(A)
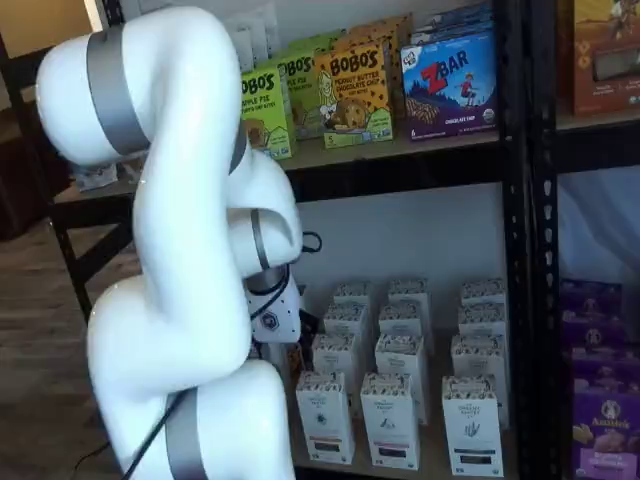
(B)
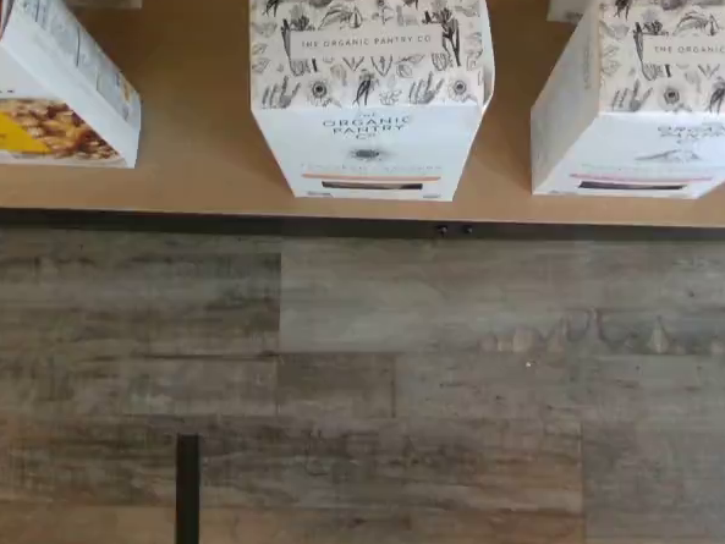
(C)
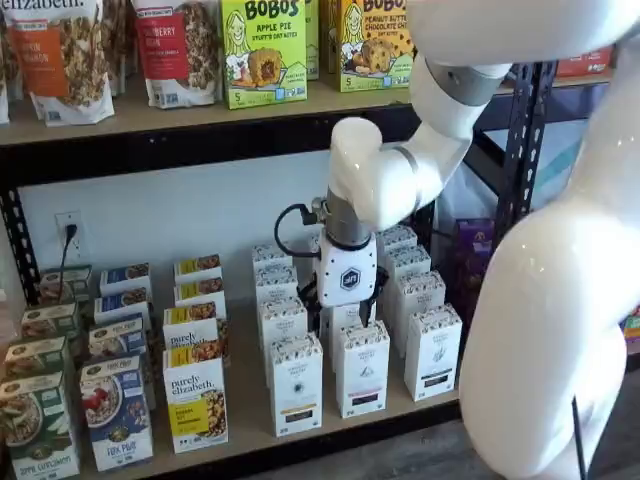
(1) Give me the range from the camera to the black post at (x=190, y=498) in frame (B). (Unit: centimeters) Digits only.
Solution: 59.6
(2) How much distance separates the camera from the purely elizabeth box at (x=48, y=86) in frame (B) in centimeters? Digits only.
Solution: 41.8
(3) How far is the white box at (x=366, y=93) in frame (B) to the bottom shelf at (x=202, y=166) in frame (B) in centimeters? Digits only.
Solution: 22.3
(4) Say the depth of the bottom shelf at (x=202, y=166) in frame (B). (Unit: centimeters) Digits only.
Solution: 56.3
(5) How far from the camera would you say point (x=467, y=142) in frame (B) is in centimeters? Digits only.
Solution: 42.7
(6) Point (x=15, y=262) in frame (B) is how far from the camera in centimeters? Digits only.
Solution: 63.3
